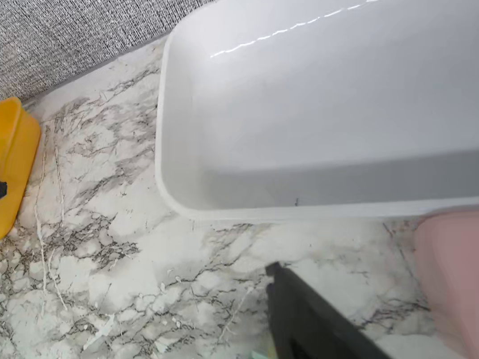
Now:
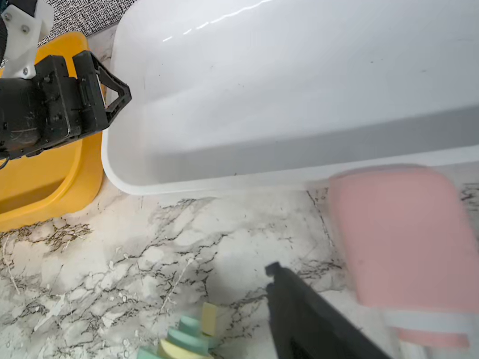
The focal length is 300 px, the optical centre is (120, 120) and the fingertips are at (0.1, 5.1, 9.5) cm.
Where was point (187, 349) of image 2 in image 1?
out of view
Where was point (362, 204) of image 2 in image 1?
[459, 245]
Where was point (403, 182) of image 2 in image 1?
out of view
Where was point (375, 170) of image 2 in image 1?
[478, 209]
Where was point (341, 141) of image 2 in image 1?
[420, 170]
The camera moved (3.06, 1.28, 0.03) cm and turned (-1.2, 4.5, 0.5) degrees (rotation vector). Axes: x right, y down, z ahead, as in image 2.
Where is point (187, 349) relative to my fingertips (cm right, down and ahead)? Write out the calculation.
Same point in image 1: out of view, so can't triangulate
Depth ≈ 18.7 cm
Right of the camera ≈ 4.1 cm
Down from the camera ≈ 13.3 cm
From the fingertips = (right, down, depth) - fingertips = (4.1, 13.3, 18.7) - (0.1, 5.1, 9.5) = (4.0, 8.2, 9.2) cm
Would the fingertips close on that exact spot? no
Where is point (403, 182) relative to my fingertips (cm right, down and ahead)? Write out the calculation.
Same point in image 1: out of view, so can't triangulate
Depth ≈ 15.9 cm
Right of the camera ≈ 15.0 cm
Down from the camera ≈ 3.1 cm
From the fingertips = (right, down, depth) - fingertips = (15.0, 3.1, 15.9) - (0.1, 5.1, 9.5) = (14.9, -2.0, 6.4) cm
Would the fingertips close on that exact spot? no
